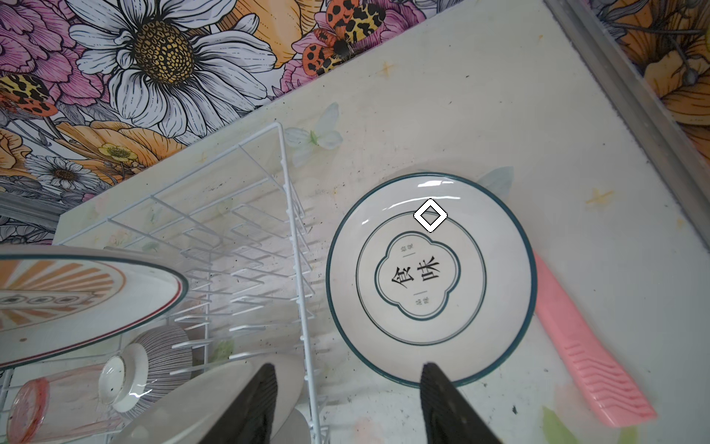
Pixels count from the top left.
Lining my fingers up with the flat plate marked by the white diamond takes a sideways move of 3.7 in to the right.
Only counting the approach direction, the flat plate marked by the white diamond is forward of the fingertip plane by 7.6 in.
